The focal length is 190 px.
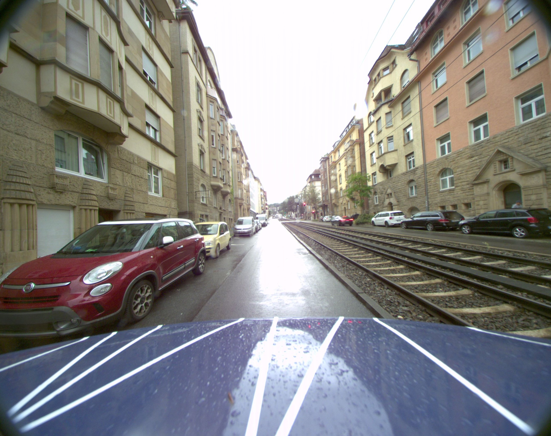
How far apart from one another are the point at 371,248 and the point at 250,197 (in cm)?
4242

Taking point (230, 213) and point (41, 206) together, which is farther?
point (230, 213)

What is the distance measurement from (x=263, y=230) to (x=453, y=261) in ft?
69.8

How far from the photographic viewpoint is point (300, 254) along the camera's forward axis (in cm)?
881

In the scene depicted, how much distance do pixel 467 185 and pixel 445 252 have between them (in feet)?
42.9

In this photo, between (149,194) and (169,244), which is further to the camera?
(149,194)

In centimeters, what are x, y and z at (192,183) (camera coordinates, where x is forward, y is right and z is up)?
(1639, -708, 311)

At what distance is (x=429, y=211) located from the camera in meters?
20.3

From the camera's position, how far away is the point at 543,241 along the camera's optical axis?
8937 millimetres

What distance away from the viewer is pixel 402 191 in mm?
24489

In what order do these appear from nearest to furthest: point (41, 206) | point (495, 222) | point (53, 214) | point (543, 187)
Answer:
point (41, 206) → point (53, 214) → point (495, 222) → point (543, 187)

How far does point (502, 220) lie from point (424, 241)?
4241mm

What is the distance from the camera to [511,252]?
7098mm

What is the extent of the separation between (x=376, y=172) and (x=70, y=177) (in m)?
34.1

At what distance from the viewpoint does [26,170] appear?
536 centimetres

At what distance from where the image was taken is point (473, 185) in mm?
15387

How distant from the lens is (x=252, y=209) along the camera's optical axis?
2167 inches

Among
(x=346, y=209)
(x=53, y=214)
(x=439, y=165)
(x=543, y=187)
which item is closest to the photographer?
(x=53, y=214)

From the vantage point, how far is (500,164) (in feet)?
45.4

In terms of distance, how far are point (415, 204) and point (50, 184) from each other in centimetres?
2822

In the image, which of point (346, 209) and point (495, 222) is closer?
point (495, 222)

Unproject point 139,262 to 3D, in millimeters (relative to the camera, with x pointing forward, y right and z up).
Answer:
(3271, -2309, -712)

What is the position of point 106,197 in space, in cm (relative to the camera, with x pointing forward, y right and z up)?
(777, -682, 93)
